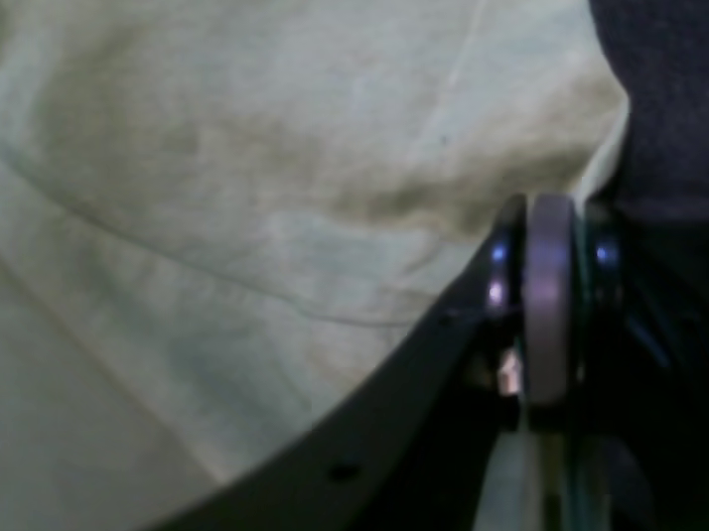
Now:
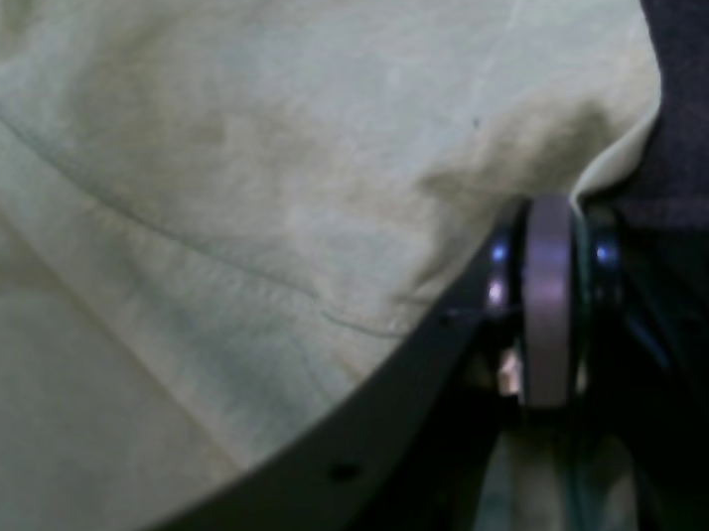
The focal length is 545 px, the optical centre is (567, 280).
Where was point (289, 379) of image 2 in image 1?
[265, 382]
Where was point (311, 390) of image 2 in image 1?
[284, 392]
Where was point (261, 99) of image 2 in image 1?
[233, 110]
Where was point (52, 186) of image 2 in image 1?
[29, 196]
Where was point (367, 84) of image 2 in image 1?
[336, 95]
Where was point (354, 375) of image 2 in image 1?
[327, 377]
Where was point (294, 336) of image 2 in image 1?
[269, 340]
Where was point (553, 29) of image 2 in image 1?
[514, 40]
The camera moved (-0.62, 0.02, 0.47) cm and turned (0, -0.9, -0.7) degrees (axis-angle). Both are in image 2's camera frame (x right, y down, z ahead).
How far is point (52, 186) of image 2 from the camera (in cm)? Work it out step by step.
Same point in image 1: (29, 196)
Lens distortion: too large to triangulate
Depth ≈ 13.0 cm
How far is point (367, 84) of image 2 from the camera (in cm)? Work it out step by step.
Same point in image 1: (336, 95)
Lens distortion: small
Corrected for the turn = (336, 95) rotated by (0, 0.9, 0.7) degrees = (348, 93)
Disparity in x = 348 - 367 = -19 px
Pixels from centre = 348 - 567 = -219 px
Depth = (focal length * move right - pixels from centre * move ahead) / disparity = (545 * (-0.62) - (-219) * 0.47) / (-19) = (-337.9 - (-102.93)) / (-19) = -234.97 / (-19) = 12.4 cm
